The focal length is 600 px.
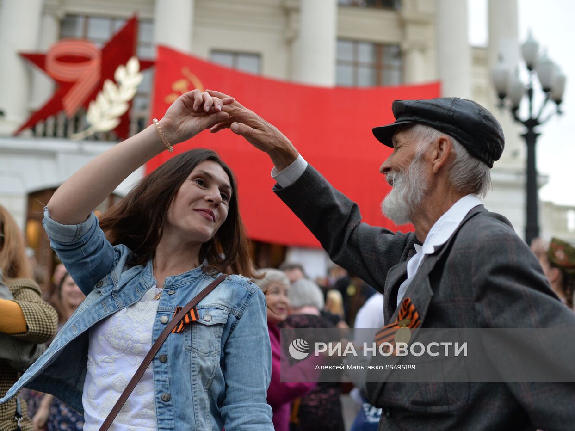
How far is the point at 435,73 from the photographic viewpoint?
1871 cm

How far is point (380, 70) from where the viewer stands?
1866 cm

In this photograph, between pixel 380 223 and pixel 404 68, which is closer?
pixel 380 223

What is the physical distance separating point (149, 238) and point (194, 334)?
1.61ft

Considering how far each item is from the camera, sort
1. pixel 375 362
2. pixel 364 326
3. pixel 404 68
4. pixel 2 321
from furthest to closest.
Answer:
pixel 404 68 → pixel 364 326 → pixel 2 321 → pixel 375 362

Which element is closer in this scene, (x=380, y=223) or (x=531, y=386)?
(x=531, y=386)

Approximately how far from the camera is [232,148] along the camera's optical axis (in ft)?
40.3

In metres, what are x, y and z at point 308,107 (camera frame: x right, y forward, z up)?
(0.46, 13.15, 2.34)

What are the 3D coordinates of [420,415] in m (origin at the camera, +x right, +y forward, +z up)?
(0.35, 1.57, -0.52)

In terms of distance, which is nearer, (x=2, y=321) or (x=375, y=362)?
(x=375, y=362)

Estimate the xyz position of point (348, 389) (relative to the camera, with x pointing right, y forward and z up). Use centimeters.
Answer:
(55, 552, -159)

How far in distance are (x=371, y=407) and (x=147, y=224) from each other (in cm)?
208

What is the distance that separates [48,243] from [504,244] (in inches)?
511

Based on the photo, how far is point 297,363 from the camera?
10.5 ft

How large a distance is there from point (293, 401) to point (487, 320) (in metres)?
2.64

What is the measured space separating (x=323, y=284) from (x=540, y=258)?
7.61 m

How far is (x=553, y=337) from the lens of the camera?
4.58 feet

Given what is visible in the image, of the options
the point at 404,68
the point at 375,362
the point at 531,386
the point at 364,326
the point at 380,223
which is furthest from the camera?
the point at 404,68

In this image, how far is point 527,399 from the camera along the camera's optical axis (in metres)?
1.41

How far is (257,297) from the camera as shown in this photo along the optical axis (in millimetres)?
2009

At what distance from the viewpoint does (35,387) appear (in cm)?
199

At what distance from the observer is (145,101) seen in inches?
646

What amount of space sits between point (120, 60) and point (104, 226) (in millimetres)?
11627
